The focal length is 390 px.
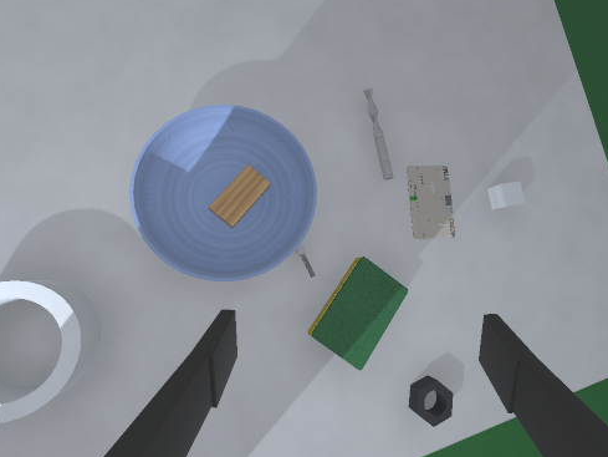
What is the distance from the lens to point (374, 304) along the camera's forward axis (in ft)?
1.291

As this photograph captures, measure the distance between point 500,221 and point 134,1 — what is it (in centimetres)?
48.0

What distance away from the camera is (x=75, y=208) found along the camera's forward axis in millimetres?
380

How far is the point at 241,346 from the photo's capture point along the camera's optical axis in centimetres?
39.2

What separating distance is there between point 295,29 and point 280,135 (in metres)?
0.149

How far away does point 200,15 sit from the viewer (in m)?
0.421

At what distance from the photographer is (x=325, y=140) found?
43.0cm

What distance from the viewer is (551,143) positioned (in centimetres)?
48.3

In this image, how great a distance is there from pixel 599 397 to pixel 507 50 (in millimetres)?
1271

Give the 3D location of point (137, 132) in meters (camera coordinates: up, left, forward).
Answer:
(0.097, 0.165, 0.396)

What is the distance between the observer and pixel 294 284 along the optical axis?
0.407 metres

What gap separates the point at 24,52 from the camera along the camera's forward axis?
38.7 centimetres

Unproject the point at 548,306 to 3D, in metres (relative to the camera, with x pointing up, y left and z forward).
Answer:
(-0.094, -0.296, 0.455)

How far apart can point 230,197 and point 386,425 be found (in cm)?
28.0
